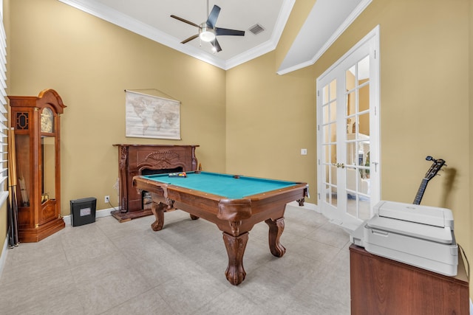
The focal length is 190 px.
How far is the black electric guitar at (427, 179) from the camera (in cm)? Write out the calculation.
Opposite edges: (432, 156), (418, 205)
Physical size ≈ 39.9 cm
Size in the image = √((432 - 418)² + (205 - 156)²) = 51 px
Distance = focal length · physical size / size in the image = 190 · 39.9 / 51 = 148.6 cm
